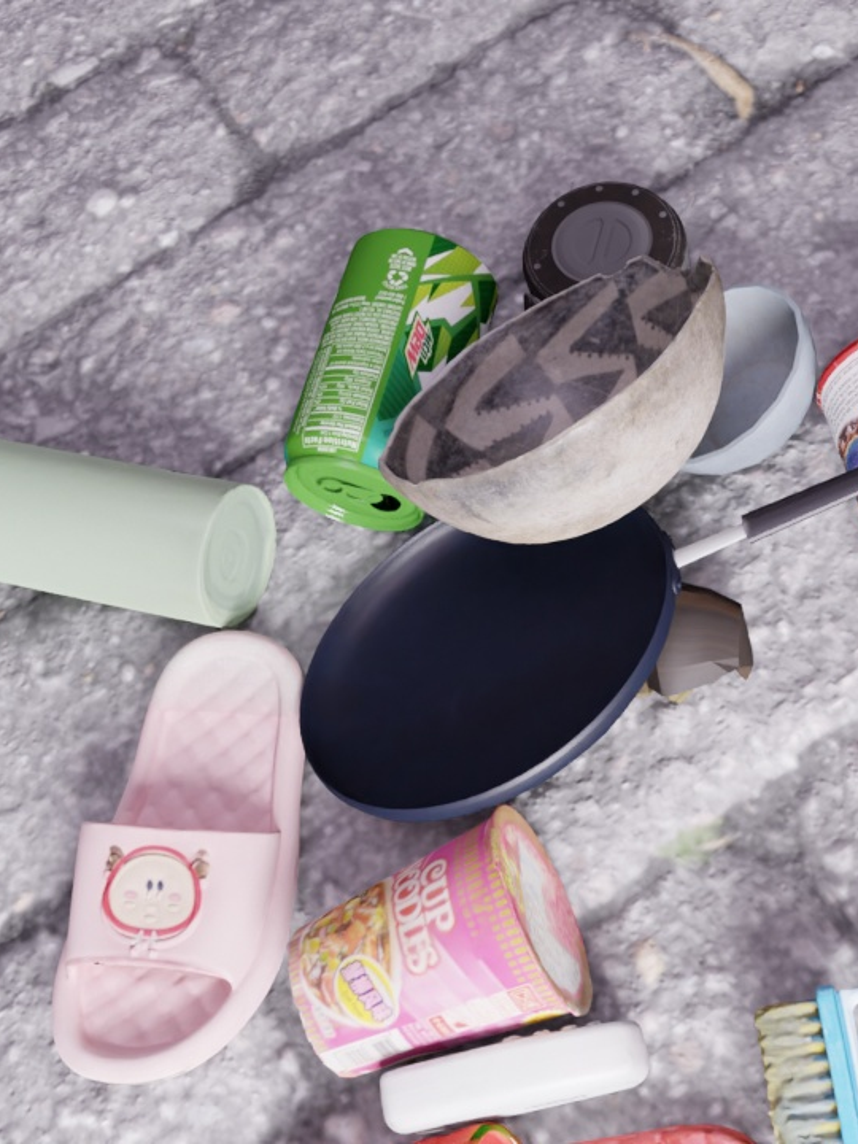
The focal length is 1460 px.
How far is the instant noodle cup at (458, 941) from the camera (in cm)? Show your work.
Edges: (291, 993), (569, 901)
Physical size across the line of sight: about 12.9 cm
Size in pixels = sqrt((569 - 291)^2 + (993 - 901)^2) = 293 px
Distance from the camera = focal length * physical size / size in pixels = 1460 * 12.9 / 293 = 64.3 cm
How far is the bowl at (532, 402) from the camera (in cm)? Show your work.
Edges: (387, 481), (723, 288)
Physical size across the line of sight: about 18.2 cm
Size in pixels = sqrt((723 - 387)^2 + (481 - 288)^2) = 387 px
Distance from the camera = focal length * physical size / size in pixels = 1460 * 18.2 / 387 = 68.7 cm
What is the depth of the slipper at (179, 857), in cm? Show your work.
Edges: (228, 631), (150, 1082)
Physical size across the line of sight: about 21.8 cm
Size in pixels = sqrt((228 - 150)^2 + (1082 - 631)^2) = 458 px
Distance from the camera = focal length * physical size / size in pixels = 1460 * 21.8 / 458 = 69.5 cm
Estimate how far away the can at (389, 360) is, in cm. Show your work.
Edges: (437, 234), (340, 520)
Physical size across the line of sight: about 16.0 cm
Size in pixels = sqrt((437 - 340)^2 + (520 - 234)^2) = 302 px
Distance from the camera = focal length * physical size / size in pixels = 1460 * 16.0 / 302 = 77.4 cm
